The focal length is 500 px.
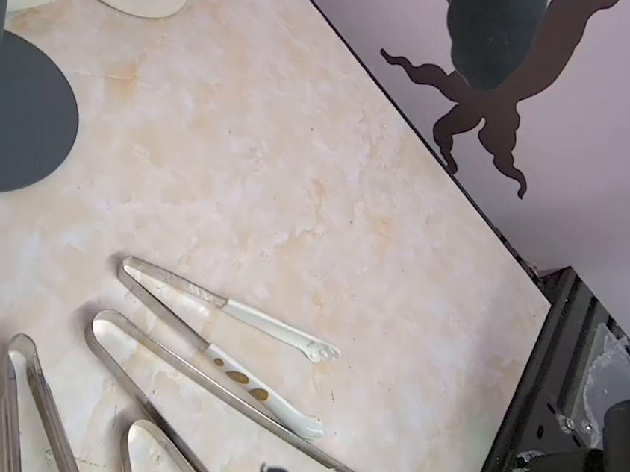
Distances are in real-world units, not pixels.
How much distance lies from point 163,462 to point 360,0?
0.608 metres

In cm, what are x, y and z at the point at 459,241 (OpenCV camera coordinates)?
(15.3, 0.5, 61.1)

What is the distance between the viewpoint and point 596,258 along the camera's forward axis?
0.722 m

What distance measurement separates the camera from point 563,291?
698mm

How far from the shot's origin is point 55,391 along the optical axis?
27.3 cm

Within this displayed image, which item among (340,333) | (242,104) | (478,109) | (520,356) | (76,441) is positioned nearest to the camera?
(76,441)

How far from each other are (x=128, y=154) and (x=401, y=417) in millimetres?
300

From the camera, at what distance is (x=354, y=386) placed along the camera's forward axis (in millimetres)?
422

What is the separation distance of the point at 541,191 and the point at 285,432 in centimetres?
49.8

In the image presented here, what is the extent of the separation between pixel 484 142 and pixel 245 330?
468mm

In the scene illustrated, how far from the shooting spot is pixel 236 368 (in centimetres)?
35.0

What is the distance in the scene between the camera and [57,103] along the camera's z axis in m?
0.347

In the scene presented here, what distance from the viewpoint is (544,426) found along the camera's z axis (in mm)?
542

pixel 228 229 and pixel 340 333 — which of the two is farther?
pixel 340 333

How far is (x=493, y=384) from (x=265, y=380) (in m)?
0.266

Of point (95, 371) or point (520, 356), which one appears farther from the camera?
point (520, 356)

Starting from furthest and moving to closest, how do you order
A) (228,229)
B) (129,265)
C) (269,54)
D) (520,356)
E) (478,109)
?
(478,109) > (520,356) > (269,54) > (228,229) > (129,265)

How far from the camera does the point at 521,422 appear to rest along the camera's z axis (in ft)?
1.744

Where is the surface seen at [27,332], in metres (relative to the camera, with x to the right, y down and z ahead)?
(-0.174, 0.055, 0.275)

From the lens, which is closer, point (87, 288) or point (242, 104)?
point (87, 288)

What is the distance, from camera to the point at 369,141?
0.587m

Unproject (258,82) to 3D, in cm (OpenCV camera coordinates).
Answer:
(-6.1, -14.9, 51.1)

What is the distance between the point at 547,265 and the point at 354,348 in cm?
41.6
